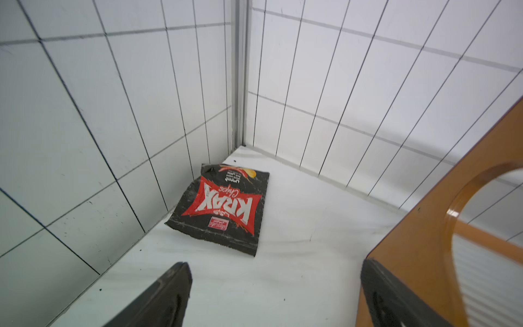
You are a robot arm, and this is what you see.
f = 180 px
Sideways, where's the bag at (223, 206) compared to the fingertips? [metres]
About 0.084 metres to the left, I think.
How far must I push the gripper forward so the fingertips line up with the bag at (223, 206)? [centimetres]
Something like 20.9 centimetres.
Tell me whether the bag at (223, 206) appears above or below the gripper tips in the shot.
In the shot, the bag at (223, 206) is above the gripper tips.
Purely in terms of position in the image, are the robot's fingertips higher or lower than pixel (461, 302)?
The robot's fingertips are higher in the image.
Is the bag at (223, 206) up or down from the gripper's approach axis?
It's down.
